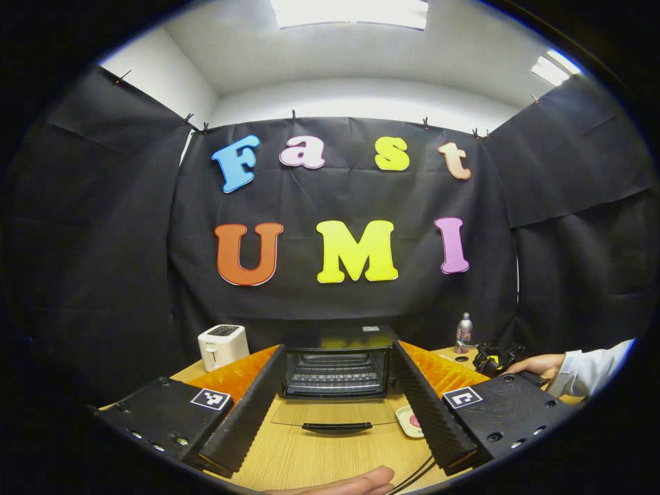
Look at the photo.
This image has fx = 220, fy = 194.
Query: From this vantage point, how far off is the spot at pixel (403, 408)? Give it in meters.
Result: 0.366
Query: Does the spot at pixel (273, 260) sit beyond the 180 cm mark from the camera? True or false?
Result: false
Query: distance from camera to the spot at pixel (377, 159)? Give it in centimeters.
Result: 98.3
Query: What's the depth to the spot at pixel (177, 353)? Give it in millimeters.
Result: 696
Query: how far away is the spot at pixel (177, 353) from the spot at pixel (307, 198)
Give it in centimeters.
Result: 101.2
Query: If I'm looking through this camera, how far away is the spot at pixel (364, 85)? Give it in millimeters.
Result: 1189
